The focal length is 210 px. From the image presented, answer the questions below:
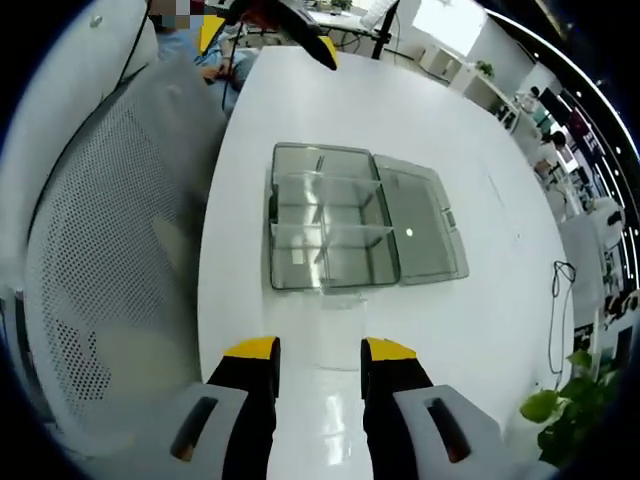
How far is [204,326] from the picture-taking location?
0.176 m

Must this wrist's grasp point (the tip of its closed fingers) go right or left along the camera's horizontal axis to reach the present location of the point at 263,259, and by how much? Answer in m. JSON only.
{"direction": "left", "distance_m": 0.063}

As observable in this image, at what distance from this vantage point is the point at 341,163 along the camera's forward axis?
24.9 cm

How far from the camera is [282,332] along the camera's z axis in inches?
7.49

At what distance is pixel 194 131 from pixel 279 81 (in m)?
0.252

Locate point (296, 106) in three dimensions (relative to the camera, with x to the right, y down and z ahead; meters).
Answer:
(-0.043, -0.250, 0.322)

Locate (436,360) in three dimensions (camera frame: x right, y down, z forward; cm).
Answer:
(14.2, 14.1, 20.2)

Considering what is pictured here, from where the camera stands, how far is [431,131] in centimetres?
38.1

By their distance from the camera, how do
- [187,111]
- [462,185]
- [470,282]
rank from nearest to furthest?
[187,111] → [470,282] → [462,185]

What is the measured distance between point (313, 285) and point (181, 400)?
0.568ft

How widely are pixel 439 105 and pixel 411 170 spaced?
45.6 cm

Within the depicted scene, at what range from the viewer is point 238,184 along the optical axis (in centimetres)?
24.1

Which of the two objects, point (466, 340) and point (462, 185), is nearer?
point (466, 340)

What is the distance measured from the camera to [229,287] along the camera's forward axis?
0.642 ft

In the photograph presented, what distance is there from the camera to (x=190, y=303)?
0.196 metres

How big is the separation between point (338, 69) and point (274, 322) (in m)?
0.611

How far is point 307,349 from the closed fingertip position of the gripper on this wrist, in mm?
76

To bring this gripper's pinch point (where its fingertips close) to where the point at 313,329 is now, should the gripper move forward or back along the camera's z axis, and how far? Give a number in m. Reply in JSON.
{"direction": "forward", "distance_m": 0.071}

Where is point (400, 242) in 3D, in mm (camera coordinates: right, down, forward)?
(86, -3, 218)

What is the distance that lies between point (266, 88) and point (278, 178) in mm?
302

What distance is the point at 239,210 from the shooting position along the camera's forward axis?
0.228 metres

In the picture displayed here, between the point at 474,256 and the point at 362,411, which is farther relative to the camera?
the point at 474,256

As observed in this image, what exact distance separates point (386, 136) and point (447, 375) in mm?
388

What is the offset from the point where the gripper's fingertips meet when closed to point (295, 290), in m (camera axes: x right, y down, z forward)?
(-0.024, -0.026, 0.039)

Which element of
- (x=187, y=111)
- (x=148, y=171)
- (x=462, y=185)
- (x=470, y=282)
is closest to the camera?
(x=148, y=171)

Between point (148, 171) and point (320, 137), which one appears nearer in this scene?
point (148, 171)

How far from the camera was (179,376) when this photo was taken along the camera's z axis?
0.459ft
